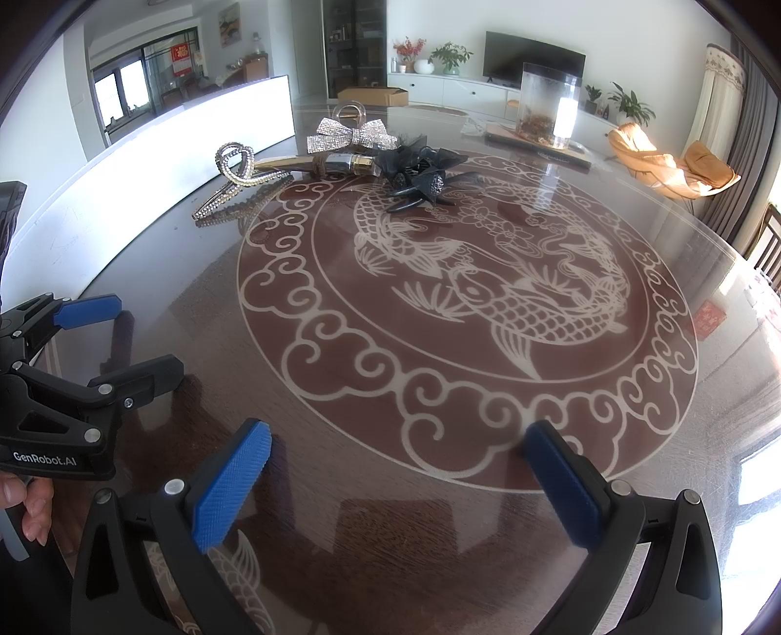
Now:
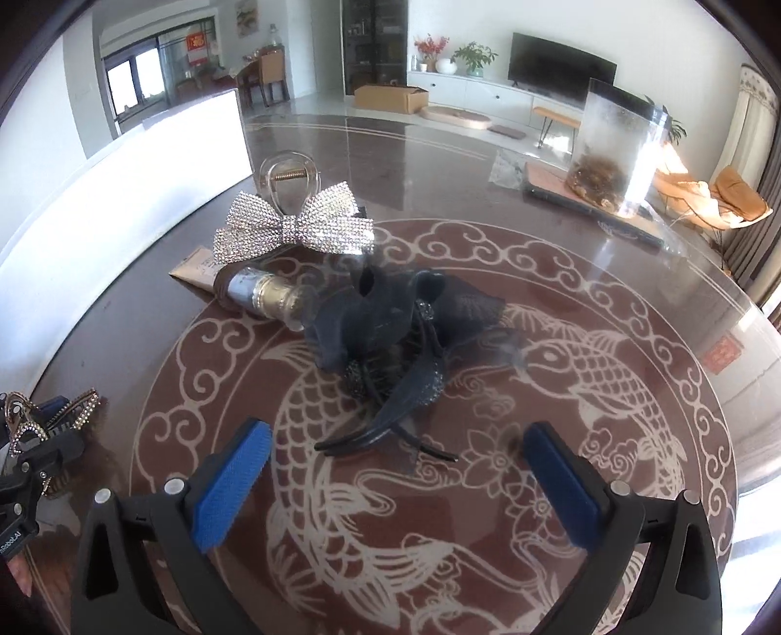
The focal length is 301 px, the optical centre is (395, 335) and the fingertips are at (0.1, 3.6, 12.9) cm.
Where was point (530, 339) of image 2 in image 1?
[488, 185]
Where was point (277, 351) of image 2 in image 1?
[350, 188]
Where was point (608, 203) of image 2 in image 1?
[544, 140]
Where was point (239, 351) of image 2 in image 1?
[324, 191]
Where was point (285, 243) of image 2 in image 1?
[351, 143]
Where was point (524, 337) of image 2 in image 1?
[484, 184]
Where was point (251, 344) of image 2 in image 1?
[331, 188]
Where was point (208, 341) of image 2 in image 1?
[300, 191]
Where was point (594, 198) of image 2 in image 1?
[533, 138]
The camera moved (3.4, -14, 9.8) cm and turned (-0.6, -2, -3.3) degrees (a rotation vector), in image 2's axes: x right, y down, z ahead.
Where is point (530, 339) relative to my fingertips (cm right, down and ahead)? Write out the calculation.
Match in image 1: (488, 185)
Lens distortion: too large to triangulate
Depth ≈ 14.4 cm
Right of the camera ≈ 7.0 cm
Down from the camera ≈ 0.2 cm
From the fingertips = (right, down, depth) - fingertips = (7.0, 0.2, 14.4) - (0.1, 3.6, 12.9) = (6.9, -3.4, 1.5) cm
Between the fingers? no
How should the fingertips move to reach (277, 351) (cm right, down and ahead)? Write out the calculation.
Match in image 1: (350, 188)
Lens distortion: too large to triangulate
Depth ≈ 13.9 cm
Right of the camera ≈ -5.8 cm
Down from the camera ≈ 0.8 cm
From the fingertips = (right, down, depth) - fingertips = (-5.8, 0.8, 13.9) - (0.1, 3.6, 12.9) = (-5.9, -2.8, 1.0) cm
Between the fingers? no
